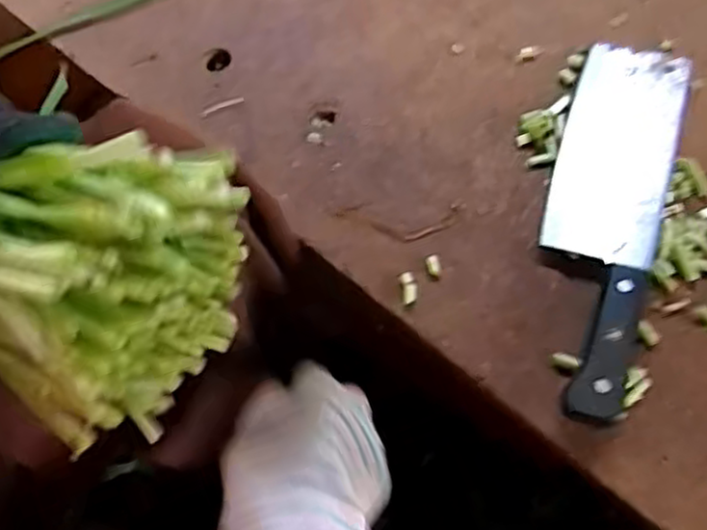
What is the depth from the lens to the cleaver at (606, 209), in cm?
45.5
